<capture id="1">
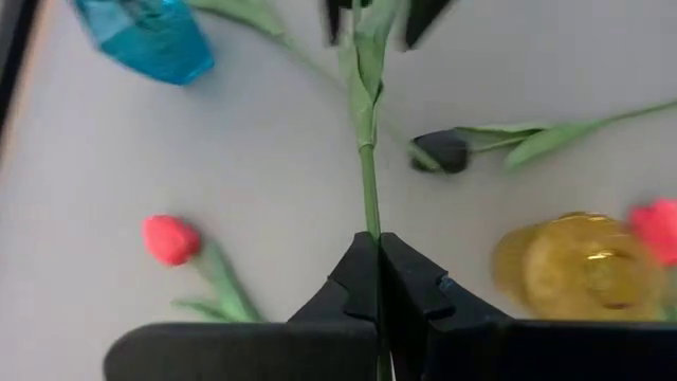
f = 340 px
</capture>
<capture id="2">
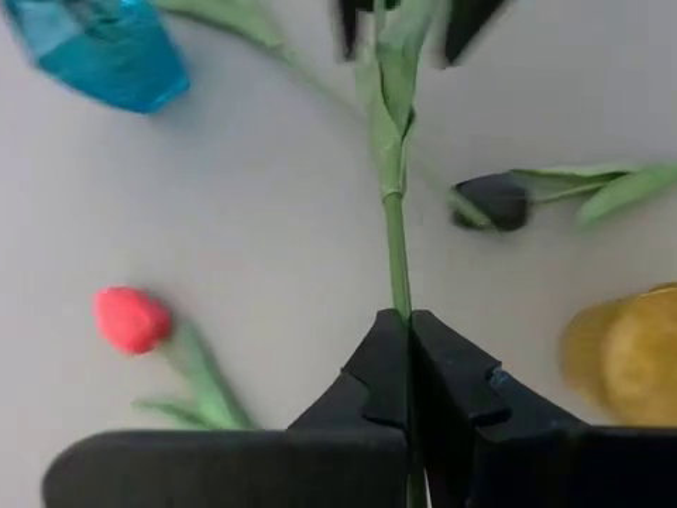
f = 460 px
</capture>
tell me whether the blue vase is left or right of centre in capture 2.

left

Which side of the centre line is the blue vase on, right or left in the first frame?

left

